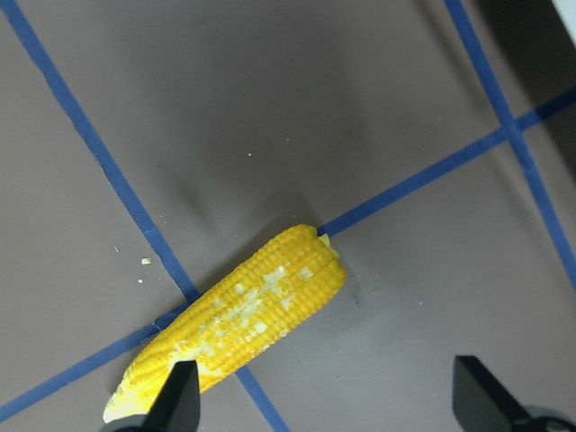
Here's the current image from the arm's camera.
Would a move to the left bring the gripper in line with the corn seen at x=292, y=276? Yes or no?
yes
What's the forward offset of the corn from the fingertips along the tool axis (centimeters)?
Still 7.8 cm.
